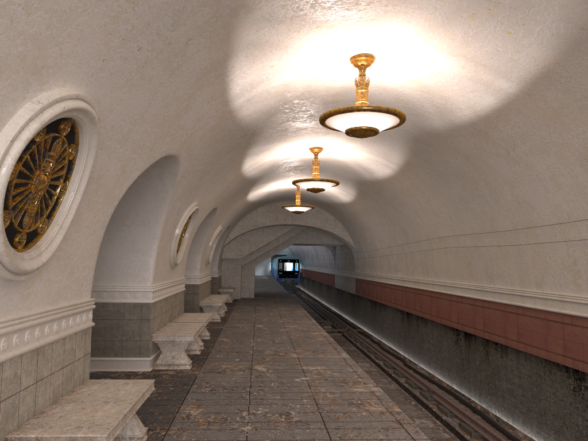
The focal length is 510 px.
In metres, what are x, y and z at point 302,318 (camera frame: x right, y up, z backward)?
(0.23, -2.77, -14.34)

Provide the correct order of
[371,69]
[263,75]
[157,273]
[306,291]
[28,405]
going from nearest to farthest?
1. [28,405]
2. [263,75]
3. [371,69]
4. [157,273]
5. [306,291]

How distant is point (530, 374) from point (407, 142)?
4176mm

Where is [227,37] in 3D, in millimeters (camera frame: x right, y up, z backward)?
(-576, 1590, -4426)

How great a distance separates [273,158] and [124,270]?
185 inches

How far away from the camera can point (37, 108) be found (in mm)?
2745

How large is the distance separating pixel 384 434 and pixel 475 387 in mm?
5666

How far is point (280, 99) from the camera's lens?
23.0 ft

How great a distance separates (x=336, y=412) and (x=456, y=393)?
5.88 m

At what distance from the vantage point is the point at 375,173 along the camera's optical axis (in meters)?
11.7

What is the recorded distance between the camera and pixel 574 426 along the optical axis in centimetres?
663

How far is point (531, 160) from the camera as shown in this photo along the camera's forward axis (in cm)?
650

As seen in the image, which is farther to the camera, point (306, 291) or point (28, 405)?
point (306, 291)

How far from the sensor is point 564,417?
6.84 metres

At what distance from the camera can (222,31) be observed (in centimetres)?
425

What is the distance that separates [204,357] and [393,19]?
5.97 metres

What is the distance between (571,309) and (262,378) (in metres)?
4.16

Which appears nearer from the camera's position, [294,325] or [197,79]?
[197,79]

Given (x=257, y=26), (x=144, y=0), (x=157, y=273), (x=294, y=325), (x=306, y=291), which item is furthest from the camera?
(x=306, y=291)

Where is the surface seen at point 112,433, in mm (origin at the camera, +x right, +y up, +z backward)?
(-1189, -1399, -3341)

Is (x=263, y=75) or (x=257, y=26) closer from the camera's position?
(x=257, y=26)

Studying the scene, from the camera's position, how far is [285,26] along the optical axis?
4800mm

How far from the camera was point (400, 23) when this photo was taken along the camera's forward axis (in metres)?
5.13
